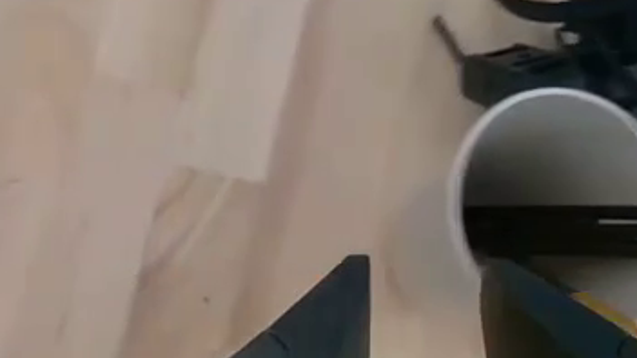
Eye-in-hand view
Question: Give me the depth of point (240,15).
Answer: Around 31 cm.

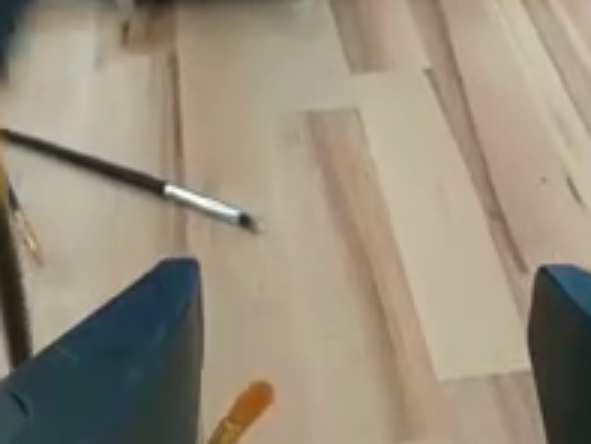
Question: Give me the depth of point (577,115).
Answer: Around 50 cm.

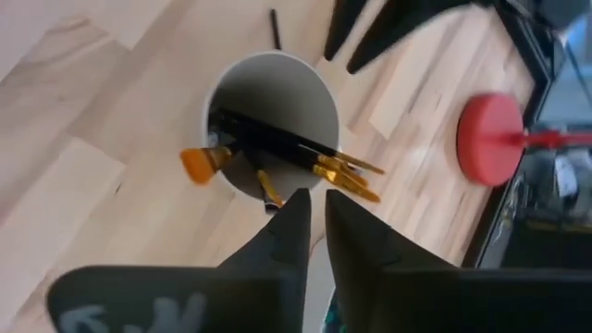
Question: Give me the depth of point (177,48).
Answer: Around 25 cm.

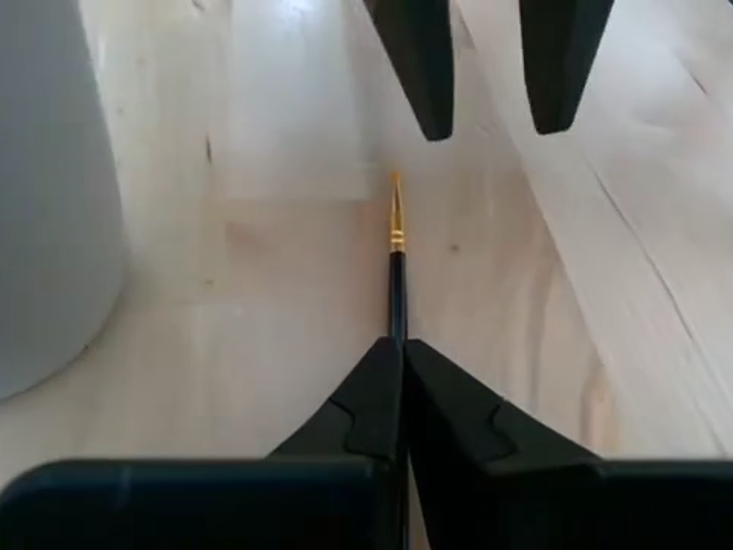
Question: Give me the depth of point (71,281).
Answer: Around 10 cm.

